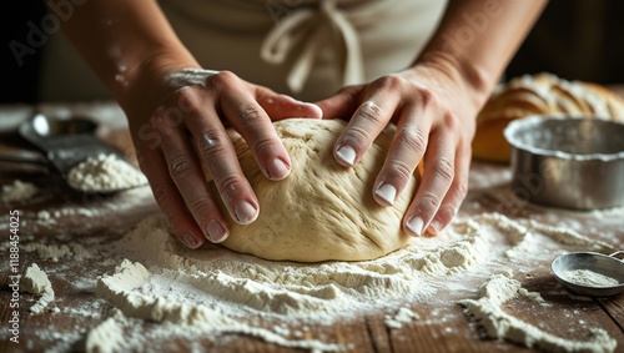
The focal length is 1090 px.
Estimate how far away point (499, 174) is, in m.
1.280
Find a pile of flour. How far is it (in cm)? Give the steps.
Location: (105, 175)
Edges: (68, 175), (144, 175)
Size in pixels = 144 - 68 = 76 px
Physical size: about 8.2 cm
Distance from the camera = focal length * physical size / size in pixels = 1090 * 8.2 / 76 = 117.6 cm
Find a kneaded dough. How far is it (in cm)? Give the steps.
Location: (320, 201)
Edges: (212, 186), (407, 206)
Size in pixels = sqrt((407 - 212)^2 + (206 - 186)^2) = 196 px
Physical size: about 17.5 cm
Distance from the camera = focal length * physical size / size in pixels = 1090 * 17.5 / 196 = 97.3 cm
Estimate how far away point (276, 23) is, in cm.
138.3
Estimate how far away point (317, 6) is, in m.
1.365
